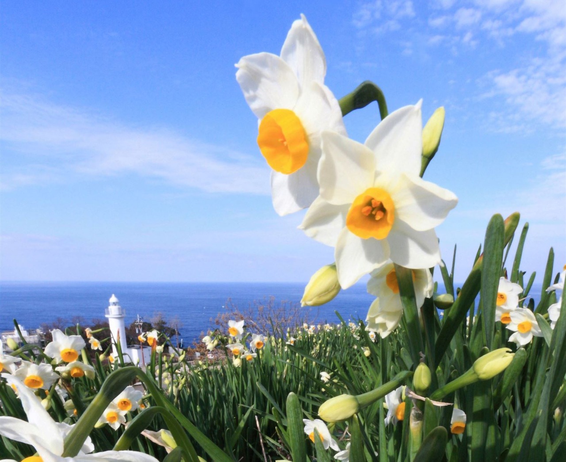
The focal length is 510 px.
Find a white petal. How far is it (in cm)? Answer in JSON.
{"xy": [398, 141], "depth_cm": 9.8}
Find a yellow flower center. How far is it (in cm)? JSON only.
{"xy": [283, 141], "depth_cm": 10.3}
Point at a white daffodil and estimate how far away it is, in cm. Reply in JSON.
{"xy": [290, 113], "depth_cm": 10.2}
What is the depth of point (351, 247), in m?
0.101
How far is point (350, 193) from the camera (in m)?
0.100
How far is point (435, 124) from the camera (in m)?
0.109
